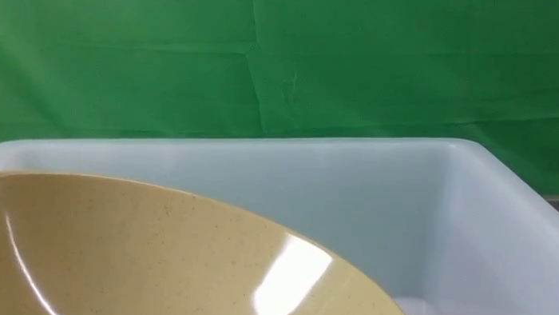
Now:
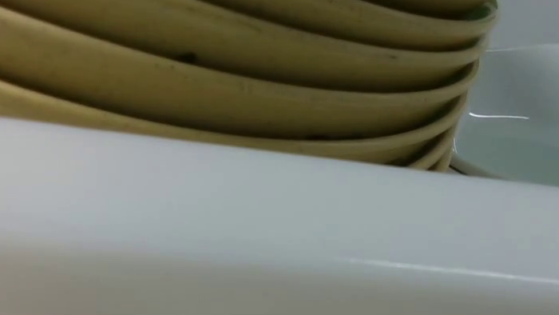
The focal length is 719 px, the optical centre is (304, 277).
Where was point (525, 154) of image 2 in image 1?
out of view
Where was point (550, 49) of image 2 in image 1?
out of view
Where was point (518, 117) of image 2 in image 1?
out of view
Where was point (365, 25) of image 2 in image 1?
out of view
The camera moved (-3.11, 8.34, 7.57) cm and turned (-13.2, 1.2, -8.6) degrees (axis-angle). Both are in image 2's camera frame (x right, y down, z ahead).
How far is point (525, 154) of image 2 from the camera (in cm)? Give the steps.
Same point in image 1: out of view, so can't triangulate
Depth ≈ 35.5 cm
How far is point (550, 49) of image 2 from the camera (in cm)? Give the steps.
Same point in image 1: out of view, so can't triangulate
Depth ≈ 38.2 cm
